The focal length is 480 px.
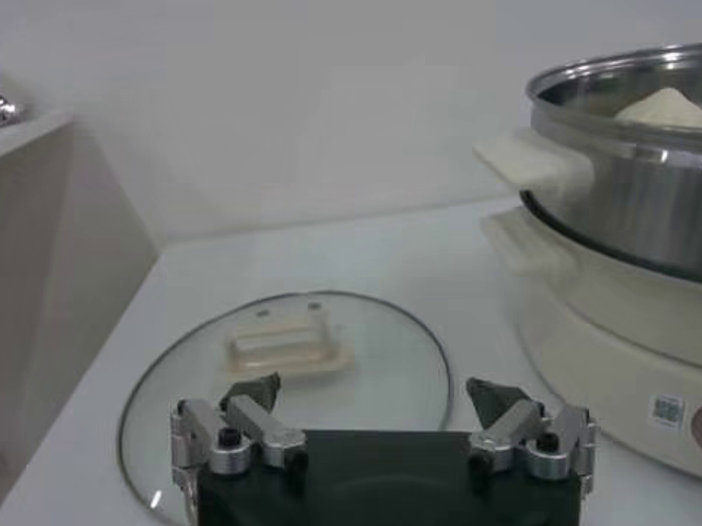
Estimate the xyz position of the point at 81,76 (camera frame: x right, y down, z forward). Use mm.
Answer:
(-340, -234, 609)

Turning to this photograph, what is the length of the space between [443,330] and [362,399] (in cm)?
11.2

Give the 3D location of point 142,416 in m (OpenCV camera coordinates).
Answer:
(-0.177, 0.131, 0.409)

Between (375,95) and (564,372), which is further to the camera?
(375,95)

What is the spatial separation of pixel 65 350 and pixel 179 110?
0.47m

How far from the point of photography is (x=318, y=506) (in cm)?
12.6

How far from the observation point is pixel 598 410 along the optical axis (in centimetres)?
32.6

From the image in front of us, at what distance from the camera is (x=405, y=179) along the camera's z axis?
0.69 meters

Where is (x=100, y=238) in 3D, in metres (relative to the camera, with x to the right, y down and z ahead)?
(-0.374, -0.037, 0.720)

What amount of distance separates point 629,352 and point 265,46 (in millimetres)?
524

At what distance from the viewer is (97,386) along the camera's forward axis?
0.46 meters

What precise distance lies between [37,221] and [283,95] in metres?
0.41

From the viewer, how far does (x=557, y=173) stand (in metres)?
0.27

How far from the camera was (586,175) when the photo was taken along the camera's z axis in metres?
0.26

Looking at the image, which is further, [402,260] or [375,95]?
[375,95]

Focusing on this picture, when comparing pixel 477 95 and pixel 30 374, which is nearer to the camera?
pixel 477 95

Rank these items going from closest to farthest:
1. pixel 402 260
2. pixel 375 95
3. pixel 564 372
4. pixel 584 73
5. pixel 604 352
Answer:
pixel 604 352
pixel 564 372
pixel 584 73
pixel 402 260
pixel 375 95

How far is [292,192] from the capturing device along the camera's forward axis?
0.69 meters

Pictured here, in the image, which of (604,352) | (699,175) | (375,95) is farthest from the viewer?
(375,95)

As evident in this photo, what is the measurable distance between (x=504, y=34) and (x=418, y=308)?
0.37m

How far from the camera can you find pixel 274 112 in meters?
0.64

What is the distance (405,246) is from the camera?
0.61 metres

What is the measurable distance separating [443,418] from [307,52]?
18.31 inches
